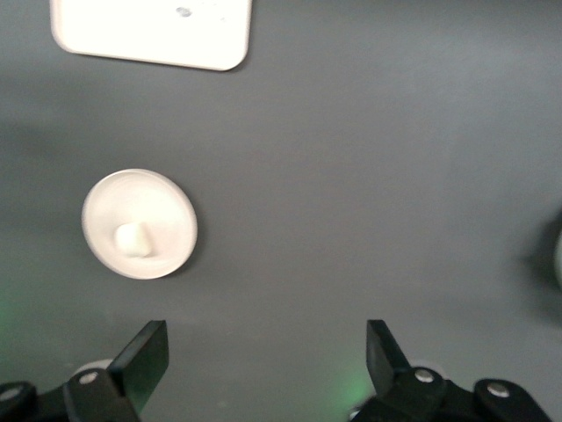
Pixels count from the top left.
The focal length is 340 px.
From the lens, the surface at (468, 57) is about 20.7 in away.
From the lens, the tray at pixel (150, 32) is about 21.0 in away.
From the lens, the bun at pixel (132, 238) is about 23.0 in away.
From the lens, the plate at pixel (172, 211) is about 23.5 in away.
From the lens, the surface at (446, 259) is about 23.9 in away.
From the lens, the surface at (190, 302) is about 25.4 in away.
